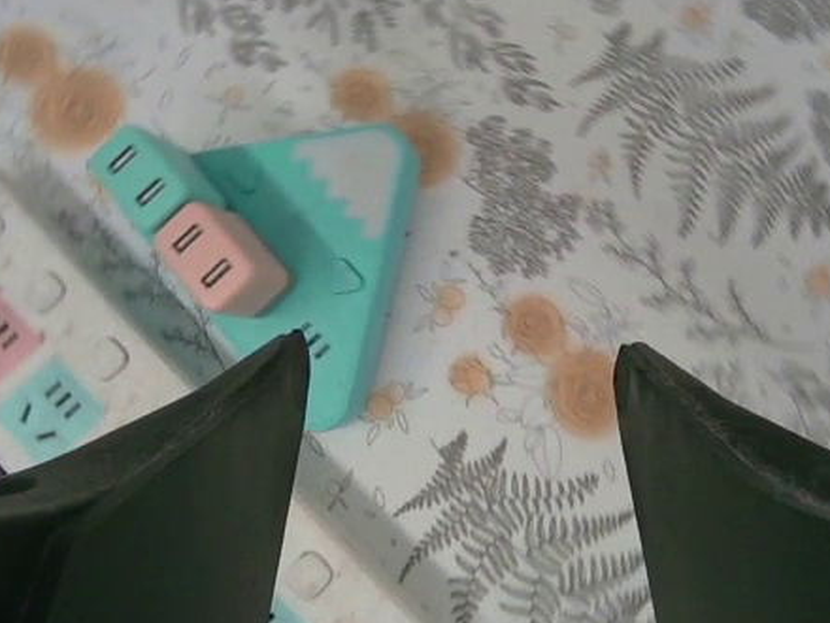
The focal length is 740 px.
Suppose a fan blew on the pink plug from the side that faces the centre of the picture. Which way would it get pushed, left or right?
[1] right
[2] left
2

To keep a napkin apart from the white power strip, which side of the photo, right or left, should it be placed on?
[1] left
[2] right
2

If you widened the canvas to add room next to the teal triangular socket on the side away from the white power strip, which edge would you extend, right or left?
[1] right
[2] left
1

